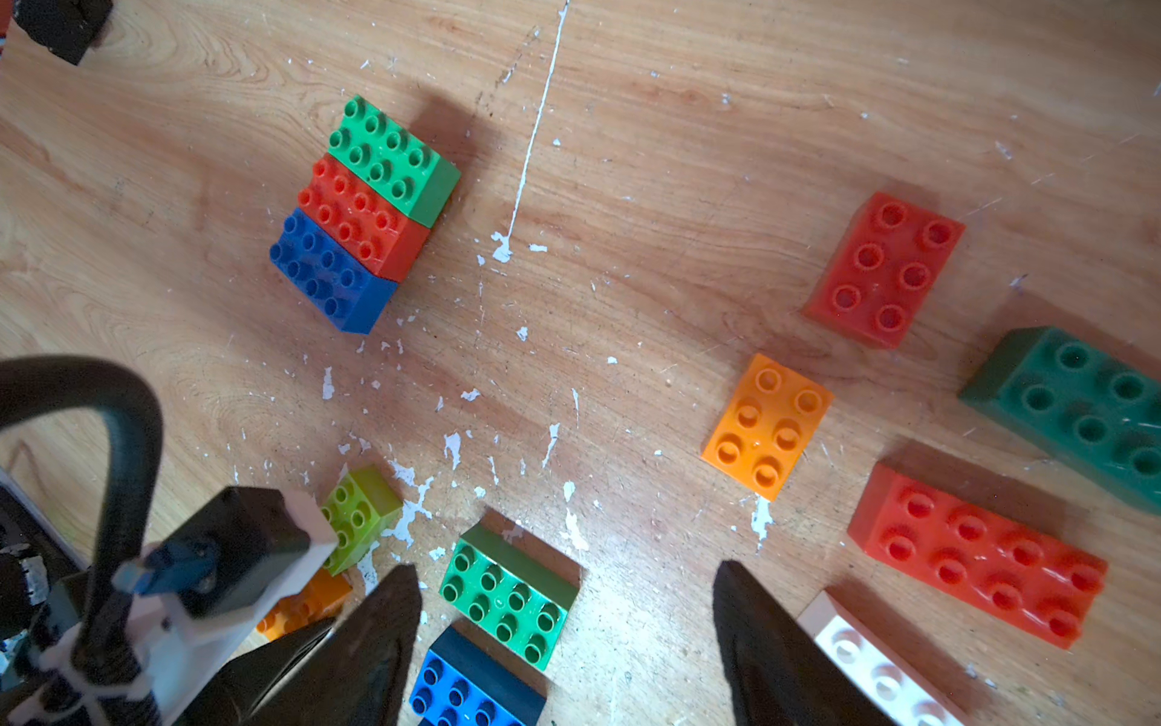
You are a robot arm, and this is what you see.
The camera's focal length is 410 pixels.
Tapping the orange brick at pixel (780,404) on its left side as the camera sees it: will that move the orange brick at pixel (780,404) away from the lime brick at pixel (360,510)? yes
If the aim is to nudge the small blue lego brick at pixel (332,278) so it ends up nearer the orange brick at pixel (780,404), should the gripper contact the small blue lego brick at pixel (332,278) on its left or right side from the camera's perspective? left
